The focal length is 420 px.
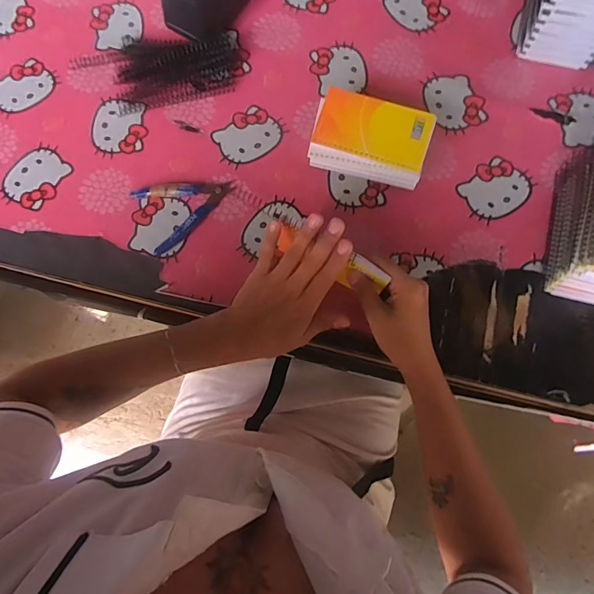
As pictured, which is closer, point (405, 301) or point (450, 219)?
point (405, 301)

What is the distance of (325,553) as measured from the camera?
26.2 centimetres

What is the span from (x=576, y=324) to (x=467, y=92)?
326 millimetres

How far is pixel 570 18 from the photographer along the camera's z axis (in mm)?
502

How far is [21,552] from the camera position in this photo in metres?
0.210

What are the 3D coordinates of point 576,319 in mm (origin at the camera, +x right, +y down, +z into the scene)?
(325, 27, 484)

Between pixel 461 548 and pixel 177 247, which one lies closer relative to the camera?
pixel 461 548

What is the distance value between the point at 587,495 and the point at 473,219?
1.272m

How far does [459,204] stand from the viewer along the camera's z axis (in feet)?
1.699

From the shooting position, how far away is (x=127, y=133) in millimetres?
548

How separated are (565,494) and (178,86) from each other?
5.094ft

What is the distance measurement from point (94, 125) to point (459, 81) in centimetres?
48.8

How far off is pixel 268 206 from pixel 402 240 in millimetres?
171

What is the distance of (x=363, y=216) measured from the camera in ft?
1.697

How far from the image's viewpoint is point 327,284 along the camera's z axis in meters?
0.425

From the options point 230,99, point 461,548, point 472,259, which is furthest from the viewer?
point 230,99

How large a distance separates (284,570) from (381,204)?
1.325 ft

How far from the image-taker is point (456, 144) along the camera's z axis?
0.537 meters

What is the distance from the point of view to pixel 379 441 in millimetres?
628

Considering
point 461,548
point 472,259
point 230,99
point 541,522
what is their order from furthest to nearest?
point 541,522
point 230,99
point 472,259
point 461,548

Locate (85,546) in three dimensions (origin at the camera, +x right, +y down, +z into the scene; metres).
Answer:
(-0.111, 0.130, 0.217)

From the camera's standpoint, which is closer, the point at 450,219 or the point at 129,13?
the point at 450,219

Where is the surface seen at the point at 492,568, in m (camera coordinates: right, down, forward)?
(0.187, 0.260, 0.398)
